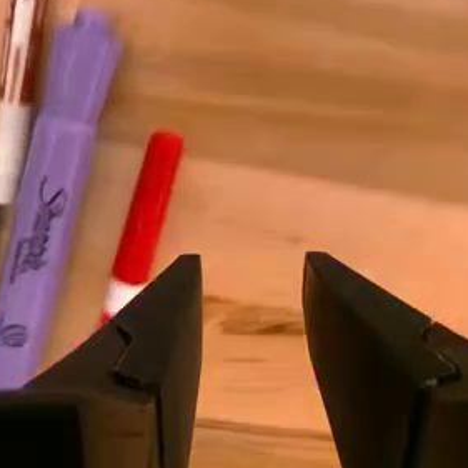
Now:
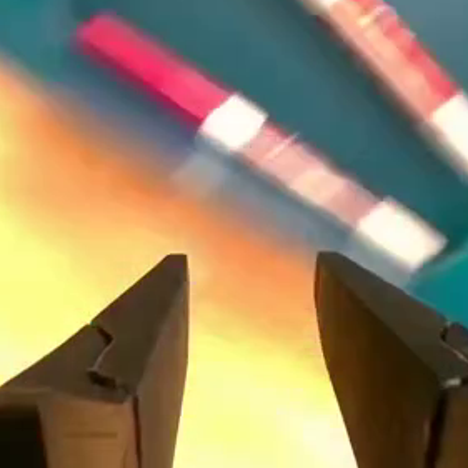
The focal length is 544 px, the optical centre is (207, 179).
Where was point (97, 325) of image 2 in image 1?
on the gripper
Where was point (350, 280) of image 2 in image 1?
on the gripper
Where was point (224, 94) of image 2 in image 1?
out of view
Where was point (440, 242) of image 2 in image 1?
out of view
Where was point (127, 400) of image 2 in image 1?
on the gripper
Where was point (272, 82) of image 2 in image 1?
out of view
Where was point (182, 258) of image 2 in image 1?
on the gripper
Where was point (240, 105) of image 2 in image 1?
out of view
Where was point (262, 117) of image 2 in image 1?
out of view
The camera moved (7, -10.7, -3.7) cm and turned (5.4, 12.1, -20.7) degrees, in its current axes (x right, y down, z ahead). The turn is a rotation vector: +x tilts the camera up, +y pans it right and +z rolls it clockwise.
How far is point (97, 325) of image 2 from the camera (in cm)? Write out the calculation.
Match in image 1: it moves with the camera, so can't triangulate
Depth by eye ~ 7.5 cm
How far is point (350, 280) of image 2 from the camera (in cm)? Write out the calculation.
Match in image 1: it moves with the camera, so can't triangulate
Depth by eye ~ 9.1 cm
